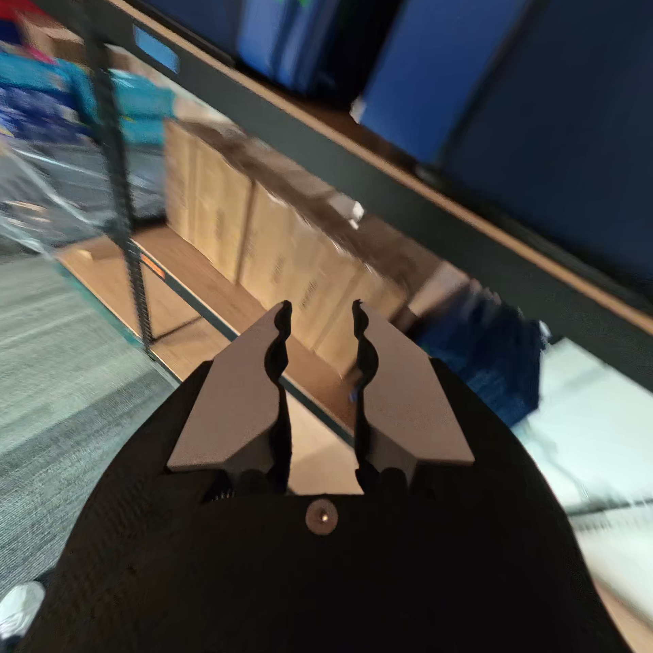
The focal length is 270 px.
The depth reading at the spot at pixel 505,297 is thirty-four centimetres.
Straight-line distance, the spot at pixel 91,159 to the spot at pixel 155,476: one hundred thirty-nine centimetres.
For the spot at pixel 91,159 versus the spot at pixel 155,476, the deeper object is the spot at pixel 91,159.
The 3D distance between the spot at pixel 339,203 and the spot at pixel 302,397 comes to fifty centimetres.
